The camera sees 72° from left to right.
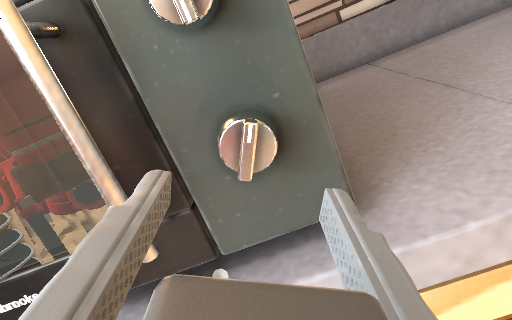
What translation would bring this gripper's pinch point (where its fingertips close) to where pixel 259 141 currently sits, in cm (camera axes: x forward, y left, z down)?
(5.4, -0.6, -2.8)

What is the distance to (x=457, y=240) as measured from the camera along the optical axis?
0.229 meters

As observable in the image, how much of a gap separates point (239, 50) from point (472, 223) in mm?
186

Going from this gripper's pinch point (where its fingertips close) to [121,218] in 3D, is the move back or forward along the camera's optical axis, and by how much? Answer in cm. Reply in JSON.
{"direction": "back", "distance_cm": 4.9}

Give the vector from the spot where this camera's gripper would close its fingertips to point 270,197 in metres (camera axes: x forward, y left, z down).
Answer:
(0.092, -0.015, 0.011)

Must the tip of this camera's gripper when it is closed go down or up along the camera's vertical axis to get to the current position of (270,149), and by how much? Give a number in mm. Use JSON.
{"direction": "up", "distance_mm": 24}

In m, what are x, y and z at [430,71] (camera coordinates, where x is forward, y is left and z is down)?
(0.554, -0.273, -0.138)

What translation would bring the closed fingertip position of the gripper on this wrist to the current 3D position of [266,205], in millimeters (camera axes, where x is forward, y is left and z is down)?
(94, -12, 17)

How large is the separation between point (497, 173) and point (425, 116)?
156 mm

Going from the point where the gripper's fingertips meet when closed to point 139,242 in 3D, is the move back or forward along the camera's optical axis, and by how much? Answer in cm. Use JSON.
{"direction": "back", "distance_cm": 5.2}

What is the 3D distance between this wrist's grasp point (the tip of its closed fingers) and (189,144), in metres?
0.091

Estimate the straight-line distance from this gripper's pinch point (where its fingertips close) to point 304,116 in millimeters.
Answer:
93

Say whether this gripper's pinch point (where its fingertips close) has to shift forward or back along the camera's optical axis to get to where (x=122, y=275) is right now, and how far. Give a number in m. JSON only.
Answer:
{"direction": "back", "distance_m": 0.068}

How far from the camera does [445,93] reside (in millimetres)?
447

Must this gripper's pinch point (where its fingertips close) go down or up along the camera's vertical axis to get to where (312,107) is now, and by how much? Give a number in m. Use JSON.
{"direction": "up", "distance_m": 0.052}

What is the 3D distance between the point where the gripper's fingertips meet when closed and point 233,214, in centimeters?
9.9

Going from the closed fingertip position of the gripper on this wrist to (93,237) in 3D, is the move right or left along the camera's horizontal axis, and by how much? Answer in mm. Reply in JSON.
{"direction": "left", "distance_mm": 45}

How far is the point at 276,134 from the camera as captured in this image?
23.1cm

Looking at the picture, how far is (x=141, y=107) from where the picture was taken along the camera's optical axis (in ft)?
0.781
